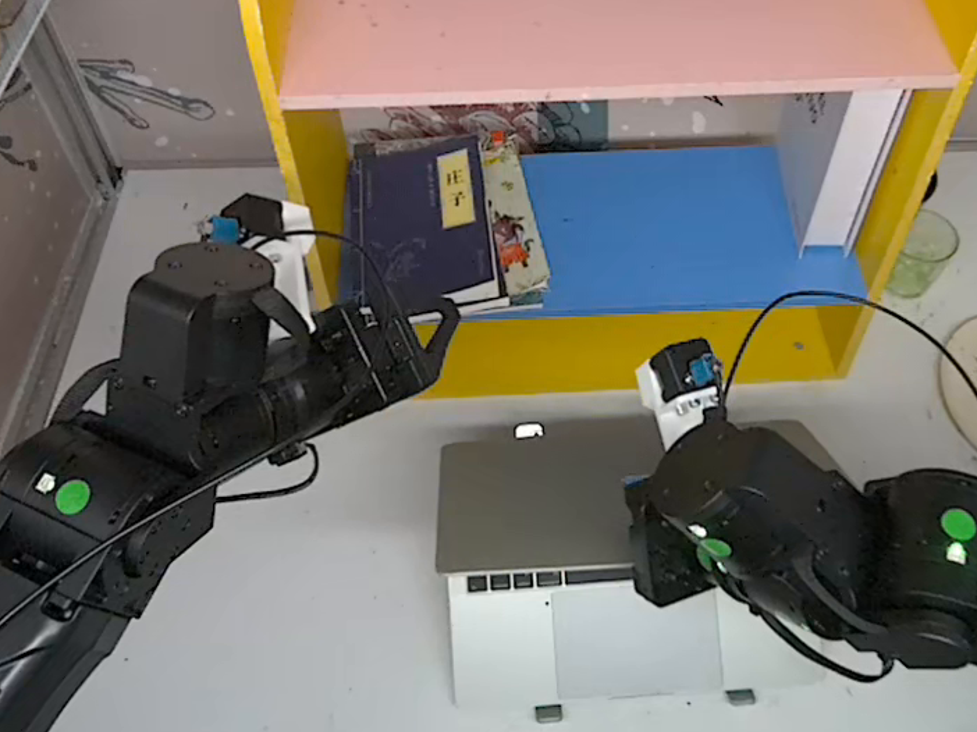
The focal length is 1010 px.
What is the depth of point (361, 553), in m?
0.929
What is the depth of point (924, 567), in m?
0.456
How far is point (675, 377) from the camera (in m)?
0.592
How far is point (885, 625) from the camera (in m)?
0.460
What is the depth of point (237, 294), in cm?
47.5
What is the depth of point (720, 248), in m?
0.949
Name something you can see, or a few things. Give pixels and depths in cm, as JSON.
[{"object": "green drinking glass", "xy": [928, 244], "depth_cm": 110.5}, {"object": "white grey book", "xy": [860, 157], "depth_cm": 86.5}]
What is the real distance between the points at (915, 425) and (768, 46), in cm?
46.2
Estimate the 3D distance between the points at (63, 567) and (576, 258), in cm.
58.3
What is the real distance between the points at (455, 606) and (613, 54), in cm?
46.0
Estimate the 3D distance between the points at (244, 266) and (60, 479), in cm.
12.6
